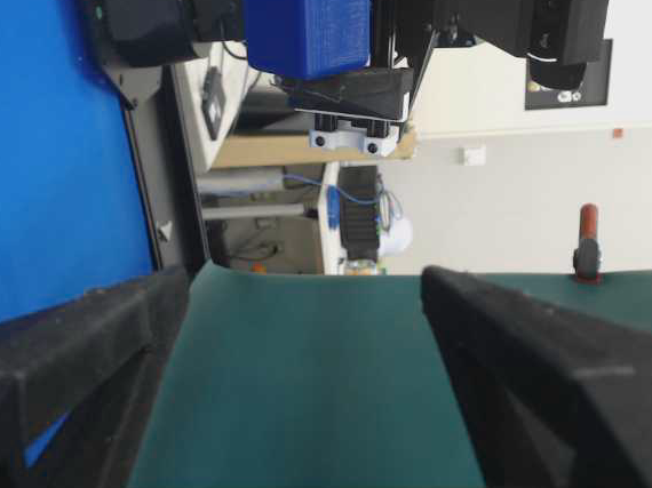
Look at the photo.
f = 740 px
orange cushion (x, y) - no orange cushion in this image
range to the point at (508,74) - 10.3 ft
